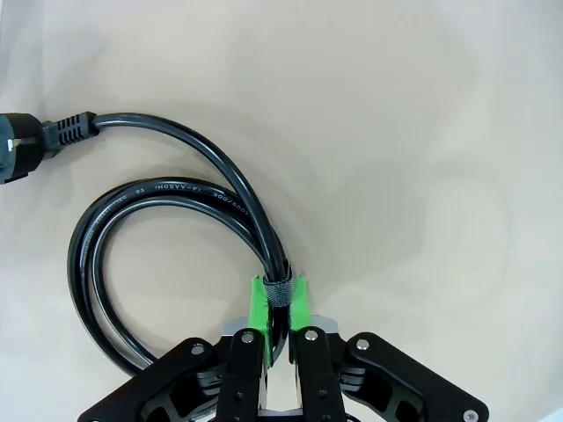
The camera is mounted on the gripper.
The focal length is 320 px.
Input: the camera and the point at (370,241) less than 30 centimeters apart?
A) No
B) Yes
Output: B)
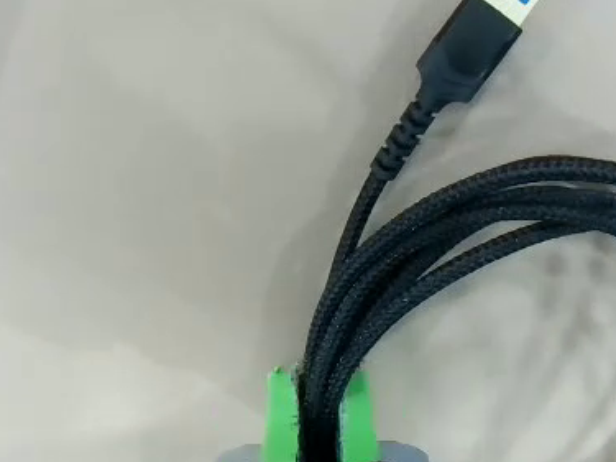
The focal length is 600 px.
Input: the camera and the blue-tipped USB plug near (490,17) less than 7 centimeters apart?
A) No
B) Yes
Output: A)
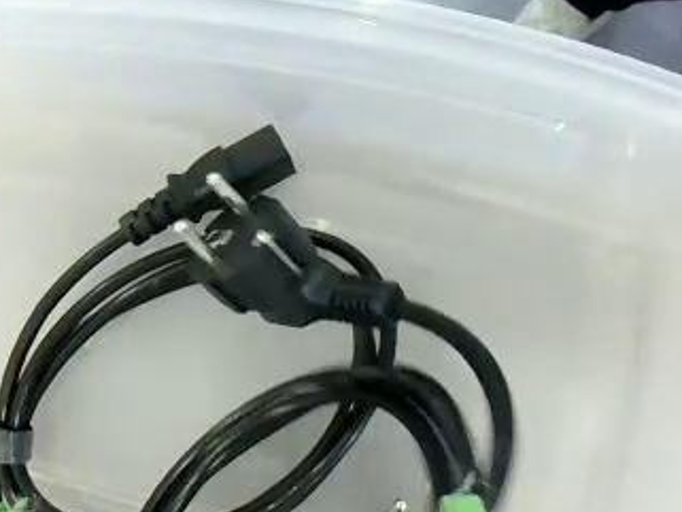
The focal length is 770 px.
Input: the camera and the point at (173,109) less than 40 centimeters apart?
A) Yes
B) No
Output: A)
